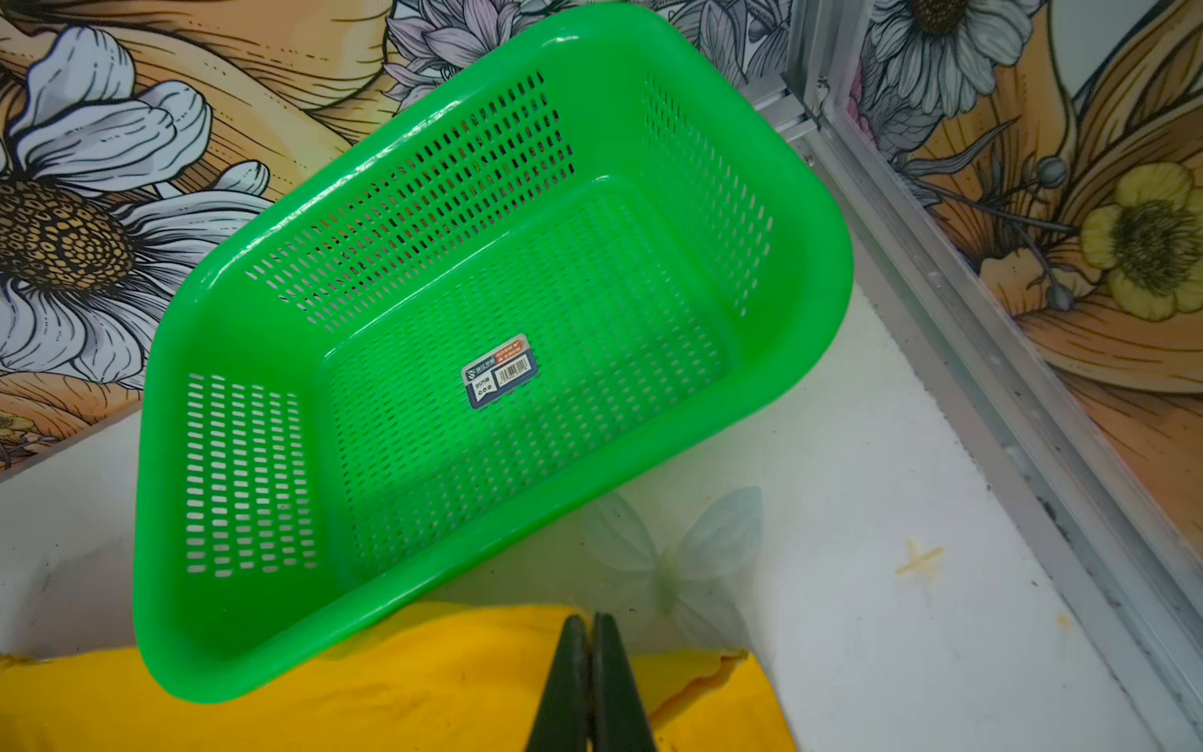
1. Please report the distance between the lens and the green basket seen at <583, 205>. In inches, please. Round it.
13 in
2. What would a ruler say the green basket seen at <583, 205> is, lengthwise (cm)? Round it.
37 cm
